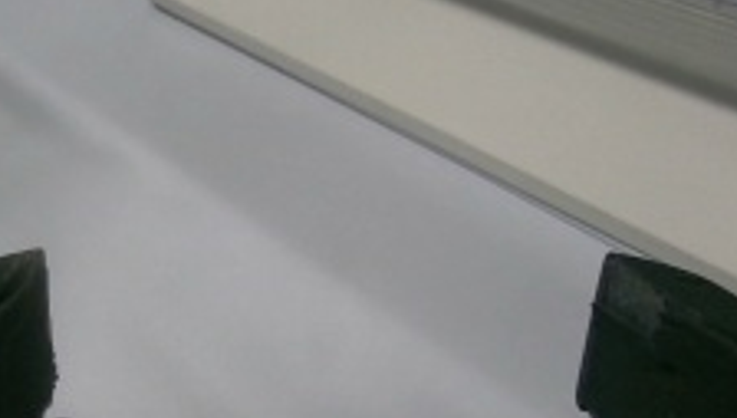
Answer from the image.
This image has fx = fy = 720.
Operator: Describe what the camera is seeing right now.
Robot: A pale grey-white surface fills much of the view, with a flat cream-coloured panel or board running diagonally across the upper right and a blurry grey strip beyond it. Two dark gripper fingertips show at the lower left and lower right edges.
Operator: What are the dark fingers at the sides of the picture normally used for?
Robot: Gripping and picking up objects
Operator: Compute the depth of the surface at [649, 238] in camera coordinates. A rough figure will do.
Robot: 0.27 metres
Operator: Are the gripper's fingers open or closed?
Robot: The fingers are open, with a wide gap between them.
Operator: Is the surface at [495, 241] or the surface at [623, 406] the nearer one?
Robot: The surface at [623, 406]
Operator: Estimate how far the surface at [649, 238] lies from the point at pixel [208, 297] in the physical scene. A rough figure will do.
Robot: 0.16 metres
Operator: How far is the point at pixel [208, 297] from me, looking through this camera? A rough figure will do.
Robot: 0.25 metres
